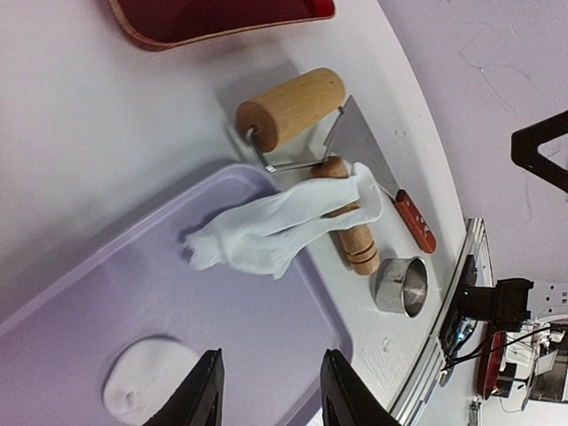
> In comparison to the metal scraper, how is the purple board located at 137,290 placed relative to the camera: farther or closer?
Closer.
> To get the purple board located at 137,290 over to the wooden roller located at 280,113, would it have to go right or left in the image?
Right.
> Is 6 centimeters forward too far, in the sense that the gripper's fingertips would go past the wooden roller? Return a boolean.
False
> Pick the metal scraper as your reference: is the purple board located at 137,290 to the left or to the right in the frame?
Left.
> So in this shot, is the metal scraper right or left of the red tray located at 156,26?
Right.
